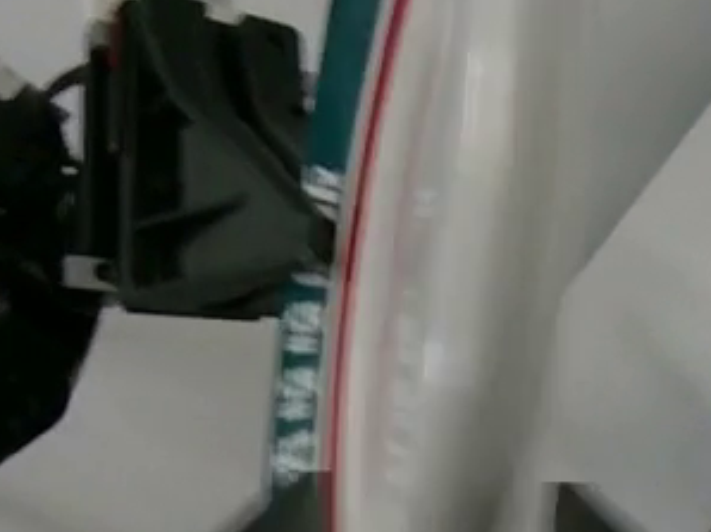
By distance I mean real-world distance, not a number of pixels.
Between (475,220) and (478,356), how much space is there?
0.02 metres

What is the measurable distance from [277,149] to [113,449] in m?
0.62

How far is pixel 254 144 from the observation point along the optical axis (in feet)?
0.93

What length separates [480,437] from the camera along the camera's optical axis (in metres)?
0.12

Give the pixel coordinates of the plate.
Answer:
(421, 261)

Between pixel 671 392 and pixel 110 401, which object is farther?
pixel 110 401

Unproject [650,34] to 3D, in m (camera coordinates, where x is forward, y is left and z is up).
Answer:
(0.795, -0.249, 0.195)

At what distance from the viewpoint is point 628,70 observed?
2.633 feet

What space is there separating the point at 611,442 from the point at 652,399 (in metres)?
0.04

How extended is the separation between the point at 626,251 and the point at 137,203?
46.6cm

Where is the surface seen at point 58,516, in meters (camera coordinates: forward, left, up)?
(0.866, 0.271, -0.230)

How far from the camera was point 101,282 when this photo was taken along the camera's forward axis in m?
0.31

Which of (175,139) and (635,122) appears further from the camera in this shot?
(635,122)

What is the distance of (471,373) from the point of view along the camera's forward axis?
0.404 feet

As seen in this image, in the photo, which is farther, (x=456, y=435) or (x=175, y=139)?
(x=175, y=139)

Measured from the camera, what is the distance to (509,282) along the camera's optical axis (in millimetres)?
123

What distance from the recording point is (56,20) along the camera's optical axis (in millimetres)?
731

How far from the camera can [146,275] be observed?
29.4 cm
